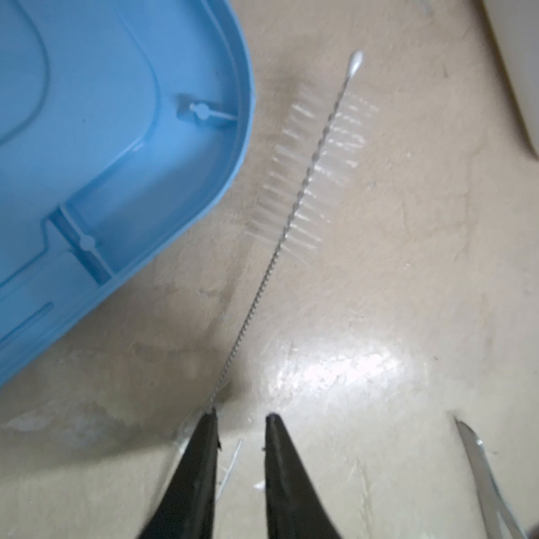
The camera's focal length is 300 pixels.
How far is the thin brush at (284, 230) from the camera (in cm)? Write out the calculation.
Real span: about 2.5 cm
Opposite edges: (254, 218), (319, 244)
Apparent span = sqrt((319 - 254)^2 + (244 - 218)^2) = 70 px
Distance from the camera = focal length * real span / apparent span = 300 * 2.5 / 70 = 10.7 cm
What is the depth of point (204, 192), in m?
0.092
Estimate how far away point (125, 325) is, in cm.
10.1
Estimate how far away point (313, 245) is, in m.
0.108
